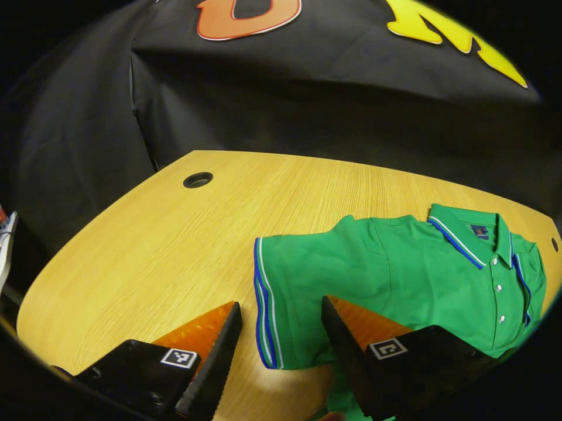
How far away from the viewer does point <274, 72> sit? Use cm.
That's 26.4 cm.
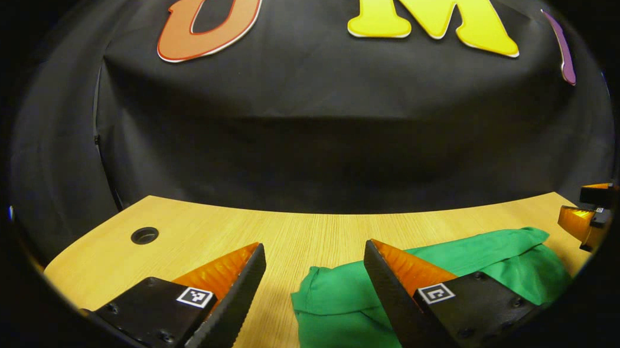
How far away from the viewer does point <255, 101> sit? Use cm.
That's 26.1 cm.
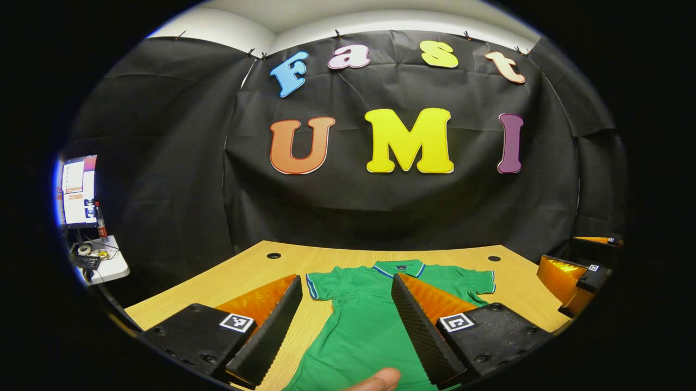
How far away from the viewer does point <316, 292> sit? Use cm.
That's 37.6 cm.
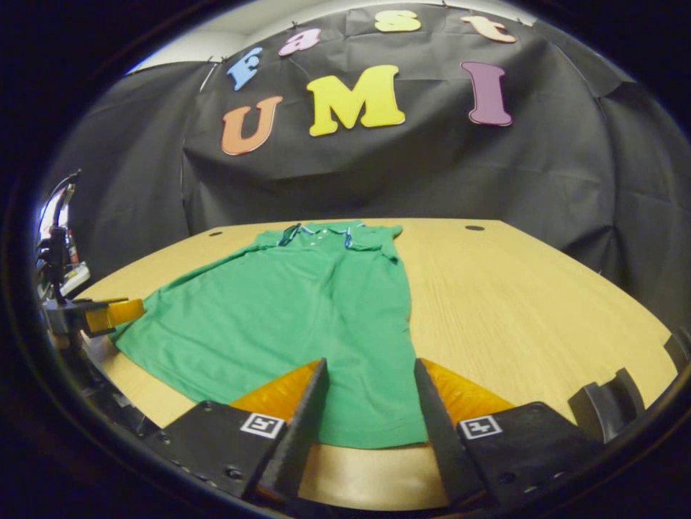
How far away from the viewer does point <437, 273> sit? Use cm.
That's 31.5 cm.
